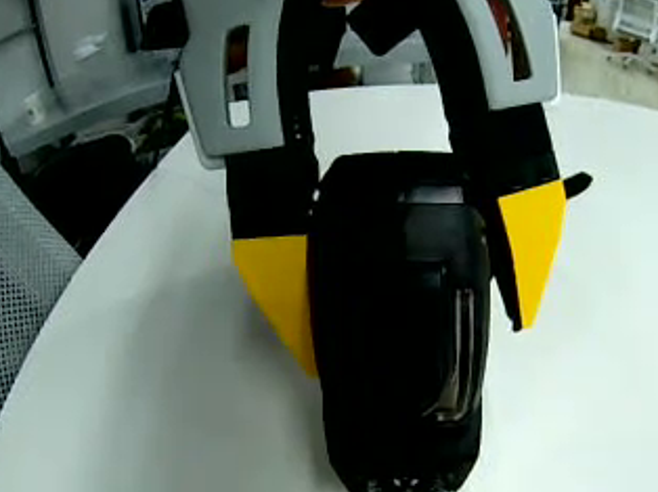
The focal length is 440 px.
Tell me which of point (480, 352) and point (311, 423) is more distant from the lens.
Point (311, 423)
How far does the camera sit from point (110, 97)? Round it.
114 centimetres
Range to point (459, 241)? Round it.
9 centimetres
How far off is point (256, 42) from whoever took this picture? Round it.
10 centimetres
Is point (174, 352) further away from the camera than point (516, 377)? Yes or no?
Yes
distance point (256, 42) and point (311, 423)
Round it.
12 centimetres
